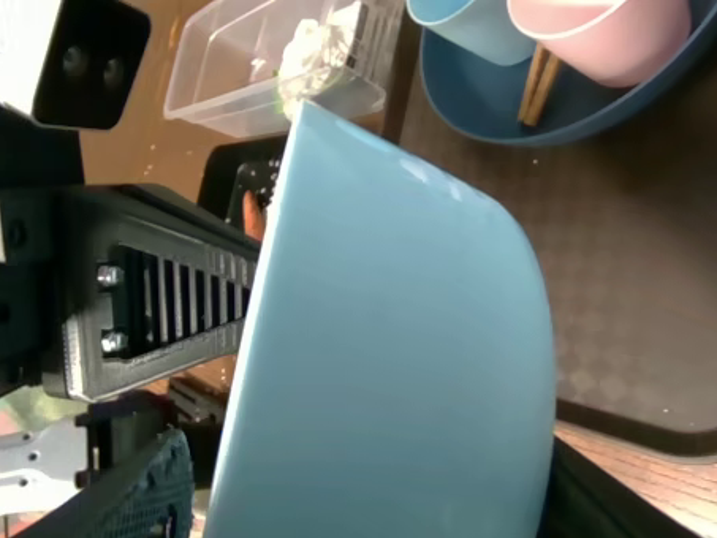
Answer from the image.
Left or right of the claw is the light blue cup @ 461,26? Right!
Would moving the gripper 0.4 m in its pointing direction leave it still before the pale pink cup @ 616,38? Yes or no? no
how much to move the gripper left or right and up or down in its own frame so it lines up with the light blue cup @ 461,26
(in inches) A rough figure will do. Move the gripper 3 in to the right and 3 in up.
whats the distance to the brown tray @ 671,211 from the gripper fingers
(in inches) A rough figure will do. About 11 in from the brown tray @ 671,211.
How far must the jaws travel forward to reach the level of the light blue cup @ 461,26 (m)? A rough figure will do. Approx. 0.28 m.
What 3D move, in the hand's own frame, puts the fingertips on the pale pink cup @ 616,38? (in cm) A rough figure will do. In gripper coordinates, the offset from the fingertips to the pale pink cup @ 616,38 is 14 cm to the right, 8 cm up and 21 cm forward.
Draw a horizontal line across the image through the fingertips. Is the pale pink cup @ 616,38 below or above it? The pale pink cup @ 616,38 appears above the fingertips in the image.
